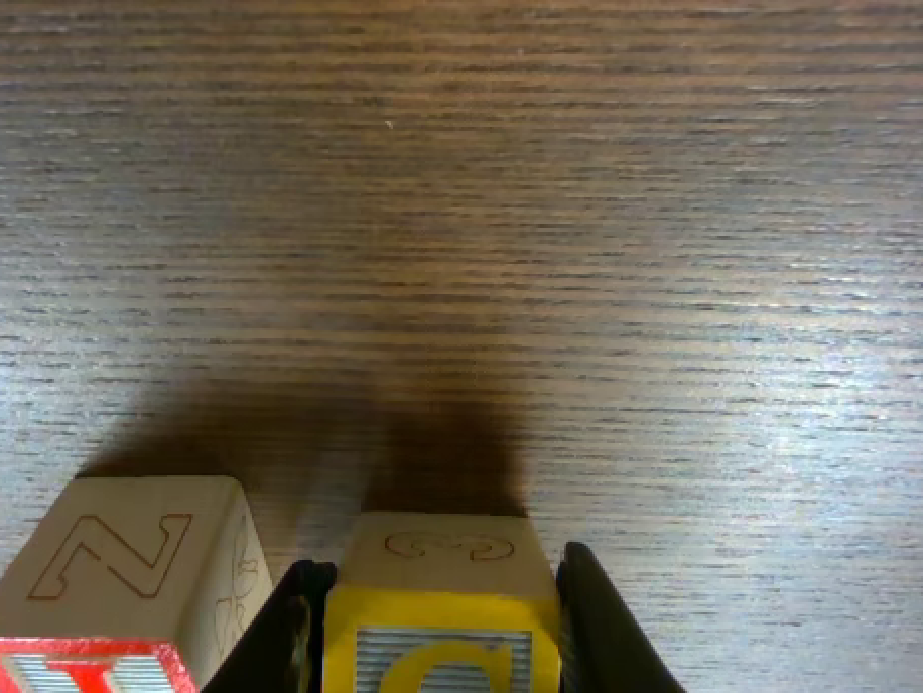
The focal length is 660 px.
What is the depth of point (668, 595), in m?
0.119
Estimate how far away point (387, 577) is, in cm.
8.6
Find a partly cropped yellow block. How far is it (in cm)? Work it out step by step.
Pixel: (440, 655)
Edges: (327, 618), (559, 618)
Size in pixels = 559 - 327 = 232 px
Real size ≈ 2.9 cm
Depth = focal length * real size / size in pixels = 660 * 2.9 / 232 = 8.2 cm
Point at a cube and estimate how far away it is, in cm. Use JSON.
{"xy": [127, 597], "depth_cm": 8.9}
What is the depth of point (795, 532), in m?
0.109
